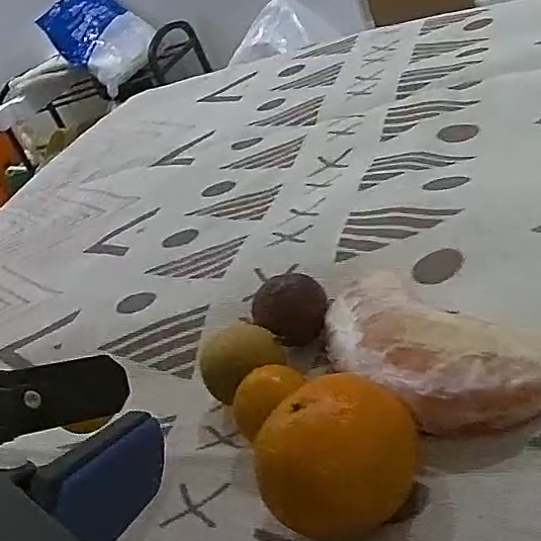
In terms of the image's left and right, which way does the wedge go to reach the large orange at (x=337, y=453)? left
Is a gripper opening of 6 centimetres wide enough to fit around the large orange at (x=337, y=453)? yep
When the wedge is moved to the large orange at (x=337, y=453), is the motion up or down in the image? down
